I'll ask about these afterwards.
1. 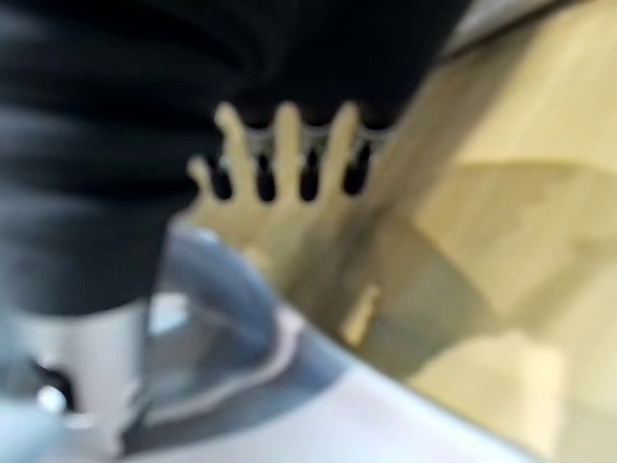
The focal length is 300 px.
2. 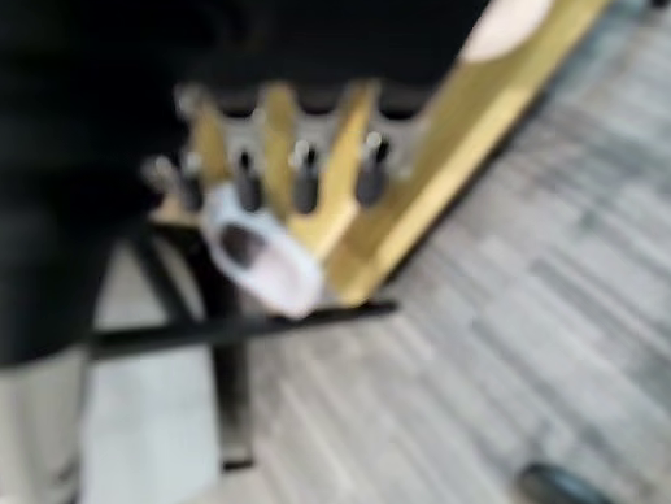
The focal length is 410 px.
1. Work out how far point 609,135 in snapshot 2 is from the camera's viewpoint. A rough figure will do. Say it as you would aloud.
six hundred forty-five millimetres
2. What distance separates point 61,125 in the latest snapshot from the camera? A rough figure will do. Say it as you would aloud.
fifty-eight millimetres
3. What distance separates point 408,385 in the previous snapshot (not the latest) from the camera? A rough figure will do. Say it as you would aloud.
one hundred forty-two millimetres
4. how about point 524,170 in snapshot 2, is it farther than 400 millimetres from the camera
yes
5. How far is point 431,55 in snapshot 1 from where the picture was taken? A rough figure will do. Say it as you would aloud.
seventy-nine millimetres
